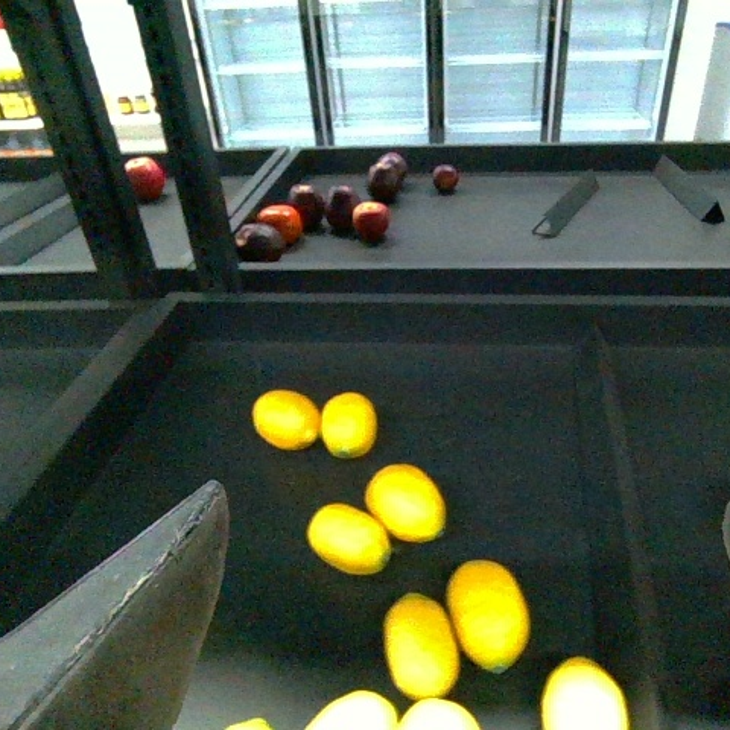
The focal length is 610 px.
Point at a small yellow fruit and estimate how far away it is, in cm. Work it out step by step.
Position in the image: (403, 498)
Opposite edges: (377, 472), (438, 533)
Apparent size = √((438 - 377)² + (533 - 472)²) = 86 px
Actual size ≈ 8.8 cm
Distance from the camera = focal length × actual size / apparent size = 610 × 8.8 / 86 = 62.4 cm
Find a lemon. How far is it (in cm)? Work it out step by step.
Position in the image: (345, 536)
Opposite edges: (311, 520), (388, 559)
Apparent size = √((388 - 311)² + (559 - 520)²) = 86 px
Actual size ≈ 8.3 cm
Distance from the camera = focal length × actual size / apparent size = 610 × 8.3 / 86 = 58.9 cm
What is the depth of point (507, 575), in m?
0.519
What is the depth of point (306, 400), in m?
0.735
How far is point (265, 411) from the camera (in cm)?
71.1
